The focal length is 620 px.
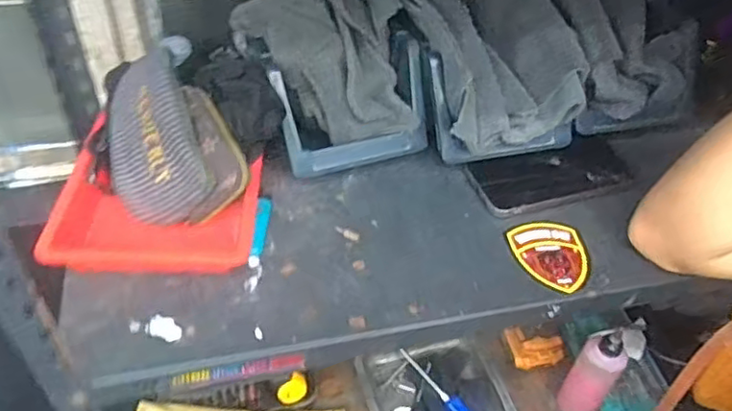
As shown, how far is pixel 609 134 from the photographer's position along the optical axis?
2.083 feet

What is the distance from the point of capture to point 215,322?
47.7cm

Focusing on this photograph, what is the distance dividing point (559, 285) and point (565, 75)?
0.192 meters

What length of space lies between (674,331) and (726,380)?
266mm

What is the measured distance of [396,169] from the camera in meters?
0.622

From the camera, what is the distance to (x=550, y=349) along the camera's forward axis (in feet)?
2.894

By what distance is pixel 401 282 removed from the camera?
52.2 cm

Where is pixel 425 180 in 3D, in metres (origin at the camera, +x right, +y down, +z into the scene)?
(0.058, -0.025, 0.615)

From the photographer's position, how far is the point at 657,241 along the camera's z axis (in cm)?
53.0

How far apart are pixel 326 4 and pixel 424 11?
0.097 m

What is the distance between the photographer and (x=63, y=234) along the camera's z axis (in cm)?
49.6

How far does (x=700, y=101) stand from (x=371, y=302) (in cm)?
45.1

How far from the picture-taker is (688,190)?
0.506m

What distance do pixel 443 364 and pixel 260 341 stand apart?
18.72 inches

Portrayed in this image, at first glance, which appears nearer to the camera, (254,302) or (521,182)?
(254,302)

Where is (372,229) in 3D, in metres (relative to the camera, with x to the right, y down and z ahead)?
(0.006, 0.022, 0.566)

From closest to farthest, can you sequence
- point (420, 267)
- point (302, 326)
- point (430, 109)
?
point (302, 326)
point (420, 267)
point (430, 109)

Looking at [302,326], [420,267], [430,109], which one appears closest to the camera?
[302,326]

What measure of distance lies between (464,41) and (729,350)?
41.8 cm

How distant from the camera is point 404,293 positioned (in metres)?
0.515

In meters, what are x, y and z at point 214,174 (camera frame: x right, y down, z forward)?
(-0.127, -0.026, 0.522)

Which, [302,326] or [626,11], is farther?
[626,11]

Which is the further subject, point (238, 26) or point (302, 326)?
point (238, 26)
